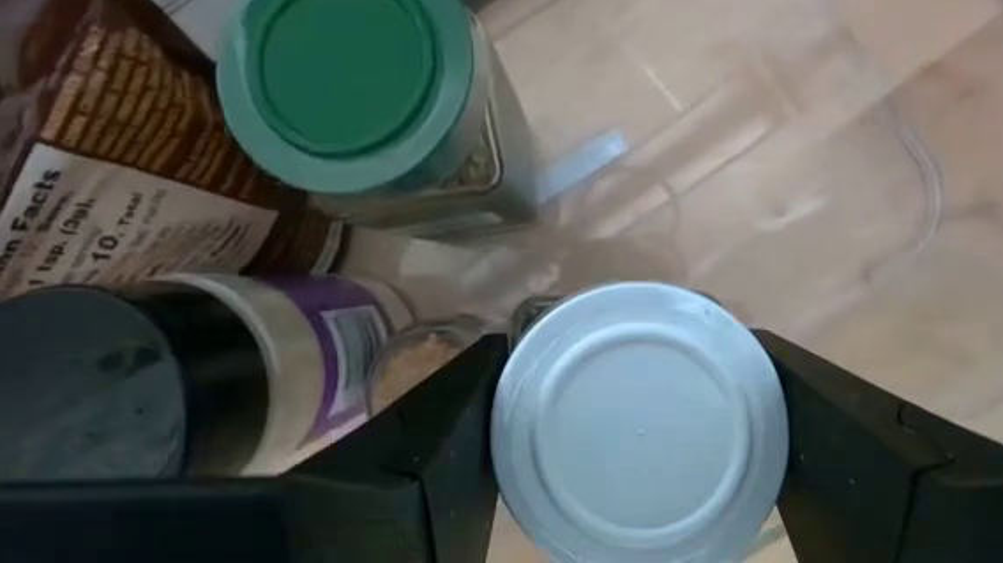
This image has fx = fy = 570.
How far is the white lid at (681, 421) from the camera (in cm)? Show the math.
True span ≈ 4.2 cm
Endpoints: (493, 420), (786, 423)
Span in the image = √((786 - 493)² + (423 - 420)²) = 293 px
Distance = focal length · true span / span in the image = 570 · 4.2 / 293 = 8.2 cm
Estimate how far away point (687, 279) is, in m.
0.198
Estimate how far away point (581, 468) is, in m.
0.081
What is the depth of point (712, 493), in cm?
8.0
